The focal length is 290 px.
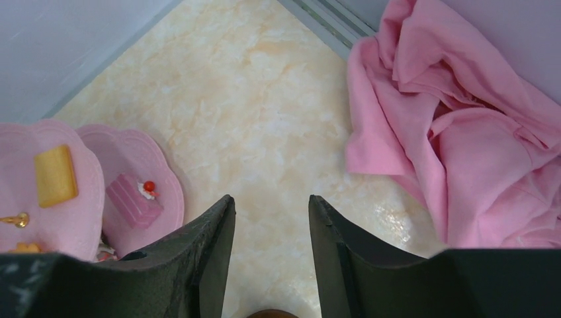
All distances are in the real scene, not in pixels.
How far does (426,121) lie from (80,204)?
0.331 m

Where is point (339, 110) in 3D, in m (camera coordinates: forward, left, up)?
(0.345, -0.071, 0.061)

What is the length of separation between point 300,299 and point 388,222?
12.6 cm

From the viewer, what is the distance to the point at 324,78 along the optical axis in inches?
14.12

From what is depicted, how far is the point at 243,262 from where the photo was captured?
0.330 m

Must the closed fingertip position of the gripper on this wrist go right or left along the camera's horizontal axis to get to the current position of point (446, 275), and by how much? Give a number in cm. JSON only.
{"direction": "right", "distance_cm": 2.6}

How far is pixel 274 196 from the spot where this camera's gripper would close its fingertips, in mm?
192

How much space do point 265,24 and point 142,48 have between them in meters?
0.194

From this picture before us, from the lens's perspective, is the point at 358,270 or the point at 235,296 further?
the point at 235,296

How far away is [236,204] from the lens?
1.138 ft

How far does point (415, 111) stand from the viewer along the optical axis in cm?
27.1

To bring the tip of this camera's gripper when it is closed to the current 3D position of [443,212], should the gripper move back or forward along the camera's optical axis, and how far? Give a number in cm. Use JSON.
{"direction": "forward", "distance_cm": 9.8}

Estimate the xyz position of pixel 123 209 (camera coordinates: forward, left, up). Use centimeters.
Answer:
(34.2, 19.0, -5.9)

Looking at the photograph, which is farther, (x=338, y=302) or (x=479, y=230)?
(x=479, y=230)

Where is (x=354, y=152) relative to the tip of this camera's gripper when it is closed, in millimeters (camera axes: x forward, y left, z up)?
(143, -79, 29)

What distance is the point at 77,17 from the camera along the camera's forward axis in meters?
0.394

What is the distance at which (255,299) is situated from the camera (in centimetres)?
31.9

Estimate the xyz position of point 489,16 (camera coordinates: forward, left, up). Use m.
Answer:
(0.255, -0.189, 0.130)

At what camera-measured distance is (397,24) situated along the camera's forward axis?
29.8 centimetres

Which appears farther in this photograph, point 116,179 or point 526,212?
point 116,179

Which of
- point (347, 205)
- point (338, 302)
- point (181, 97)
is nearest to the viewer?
point (338, 302)

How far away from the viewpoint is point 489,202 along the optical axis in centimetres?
21.9

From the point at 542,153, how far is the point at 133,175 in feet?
1.496

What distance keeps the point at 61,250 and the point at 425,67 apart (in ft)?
1.315

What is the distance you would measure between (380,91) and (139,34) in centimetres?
37.0

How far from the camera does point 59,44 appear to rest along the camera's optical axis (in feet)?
1.333

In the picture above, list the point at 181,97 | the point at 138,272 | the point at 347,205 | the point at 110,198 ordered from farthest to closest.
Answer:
1. the point at 181,97
2. the point at 110,198
3. the point at 347,205
4. the point at 138,272
